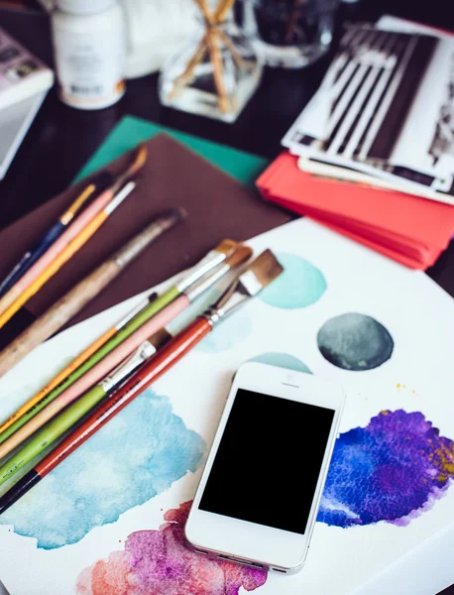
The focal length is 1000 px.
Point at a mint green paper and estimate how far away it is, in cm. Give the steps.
Pixel: (196, 144)
Edges: (105, 140), (268, 162)
Size in the image = sqrt((268 - 105)**2 + (162 - 140)**2) = 164 px
Physical size ~ 12.6 cm
Depth = focal length * physical size / size in the image = 1000 * 12.6 / 164 = 76.8 cm
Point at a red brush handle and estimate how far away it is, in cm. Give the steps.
Pixel: (128, 392)
Edges: (39, 473), (207, 322)
Size in the image = sqrt((207 - 39)**2 + (473 - 322)**2) = 226 px
Physical size ~ 14.0 cm
Depth = focal length * physical size / size in the image = 1000 * 14.0 / 226 = 61.9 cm
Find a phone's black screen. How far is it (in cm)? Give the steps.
Pixel: (269, 461)
Edges: (244, 520), (293, 401)
Size in the image = sqrt((293 - 244)**2 + (520 - 401)**2) = 129 px
Physical size ~ 7.7 cm
Depth = focal length * physical size / size in the image = 1000 * 7.7 / 129 = 59.7 cm
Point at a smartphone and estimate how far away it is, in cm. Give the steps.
Pixel: (266, 469)
Edges: (238, 562), (295, 372)
Size in the image = sqrt((295 - 238)**2 + (562 - 372)**2) = 198 px
Physical size ~ 11.8 cm
Depth = focal length * physical size / size in the image = 1000 * 11.8 / 198 = 59.6 cm
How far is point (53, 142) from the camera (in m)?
0.775
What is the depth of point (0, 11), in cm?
87.7
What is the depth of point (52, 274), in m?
0.676
